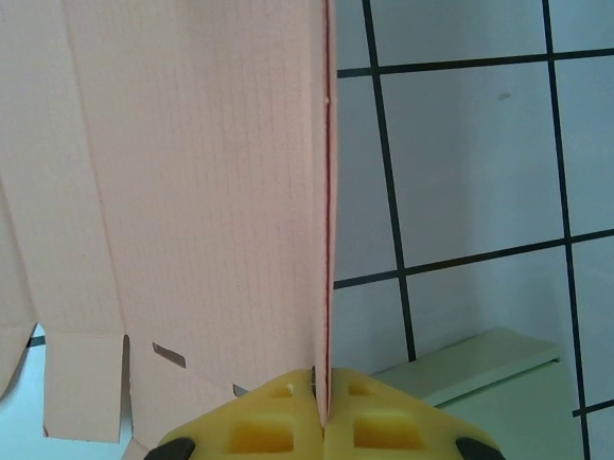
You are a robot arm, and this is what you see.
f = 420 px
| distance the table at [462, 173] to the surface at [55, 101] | 188 millimeters |
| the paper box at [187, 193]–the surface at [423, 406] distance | 112 millimeters |
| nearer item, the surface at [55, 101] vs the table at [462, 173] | the surface at [55, 101] |
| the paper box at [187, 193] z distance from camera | 153 millimeters |
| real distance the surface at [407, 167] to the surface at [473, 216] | 44 millimeters |
